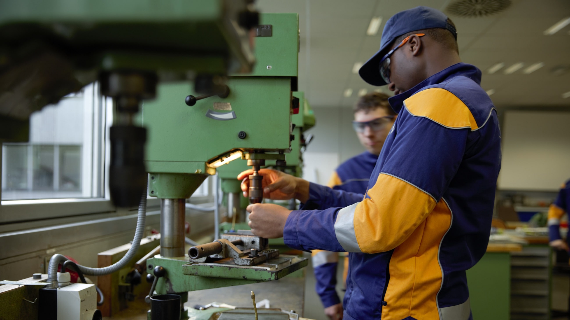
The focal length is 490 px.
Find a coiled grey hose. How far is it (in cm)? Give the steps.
Pixel: (109, 268)
Edge pixels: (49, 286), (145, 219)
Apparent size = √((145 − 49)² + (286 − 219)²) = 117 px
True size ≈ 33.8 cm
Depth = focal length × true size ÷ apparent size = 490 × 33.8 ÷ 117 = 141.6 cm
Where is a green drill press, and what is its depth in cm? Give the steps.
Pixel: (217, 146)
Edge pixels: (183, 298), (260, 16)
Apparent size = √((260 − 183)² + (298 − 16)²) = 292 px
True size ≈ 81.3 cm
Depth = focal length × true size ÷ apparent size = 490 × 81.3 ÷ 292 = 136.4 cm
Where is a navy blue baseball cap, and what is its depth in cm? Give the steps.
Pixel: (398, 30)
Edge pixels: (359, 73), (438, 9)
Apparent size = √((438 − 359)² + (73 − 9)²) = 102 px
True size ≈ 27.7 cm
Depth = focal length × true size ÷ apparent size = 490 × 27.7 ÷ 102 = 133.1 cm
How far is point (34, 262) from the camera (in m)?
1.48
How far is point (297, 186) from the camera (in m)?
1.64
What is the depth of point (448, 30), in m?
1.34
